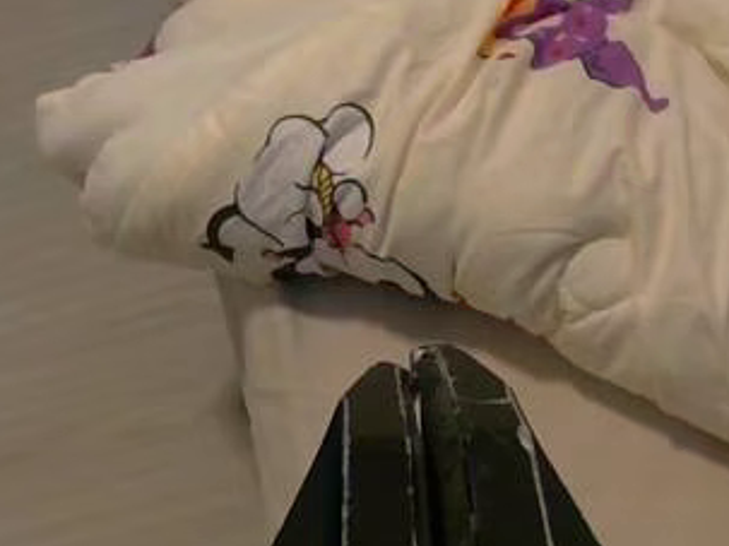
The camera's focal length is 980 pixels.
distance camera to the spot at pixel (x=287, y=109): 49.8 cm
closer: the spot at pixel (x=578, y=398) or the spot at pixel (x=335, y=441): The spot at pixel (x=335, y=441)
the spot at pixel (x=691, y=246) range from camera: 43.8 cm
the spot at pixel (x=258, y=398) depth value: 55.9 cm
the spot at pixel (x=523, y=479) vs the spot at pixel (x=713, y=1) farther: The spot at pixel (x=713, y=1)
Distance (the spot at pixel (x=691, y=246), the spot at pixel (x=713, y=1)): 16.0 cm
